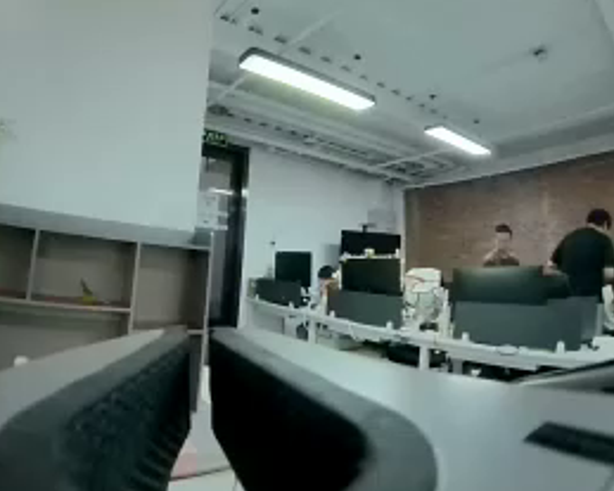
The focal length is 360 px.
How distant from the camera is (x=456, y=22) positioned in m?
2.293

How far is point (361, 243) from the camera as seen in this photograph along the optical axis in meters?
5.087

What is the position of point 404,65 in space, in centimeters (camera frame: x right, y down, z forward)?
(90.5, -148.0, 288.0)

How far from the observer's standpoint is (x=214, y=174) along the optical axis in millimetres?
4278

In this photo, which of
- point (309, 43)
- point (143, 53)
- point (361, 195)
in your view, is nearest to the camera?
point (143, 53)

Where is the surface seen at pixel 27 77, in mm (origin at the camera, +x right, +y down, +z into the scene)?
(-914, -532, 843)

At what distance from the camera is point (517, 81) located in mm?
3102

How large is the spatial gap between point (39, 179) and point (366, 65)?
2769 millimetres

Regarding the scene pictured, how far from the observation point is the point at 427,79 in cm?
313.0

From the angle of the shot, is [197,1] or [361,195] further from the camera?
[361,195]

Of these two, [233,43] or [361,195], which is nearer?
[233,43]

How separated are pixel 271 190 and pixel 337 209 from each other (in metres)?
1.174

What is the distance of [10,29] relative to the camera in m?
0.779

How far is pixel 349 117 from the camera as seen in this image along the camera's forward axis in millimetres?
3920

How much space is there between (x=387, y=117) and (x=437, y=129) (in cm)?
68.0

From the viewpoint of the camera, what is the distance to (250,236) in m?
4.478

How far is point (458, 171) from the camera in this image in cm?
526.6

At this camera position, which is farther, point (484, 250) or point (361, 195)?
point (361, 195)

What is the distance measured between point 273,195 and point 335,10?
2.846 meters

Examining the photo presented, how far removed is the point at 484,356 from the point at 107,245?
7.070 ft

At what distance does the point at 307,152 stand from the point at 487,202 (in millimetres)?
2631

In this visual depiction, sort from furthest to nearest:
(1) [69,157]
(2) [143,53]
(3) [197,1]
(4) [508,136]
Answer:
(4) [508,136] → (3) [197,1] → (2) [143,53] → (1) [69,157]

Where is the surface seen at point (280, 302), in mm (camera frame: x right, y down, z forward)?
(-266, 610, 3944)
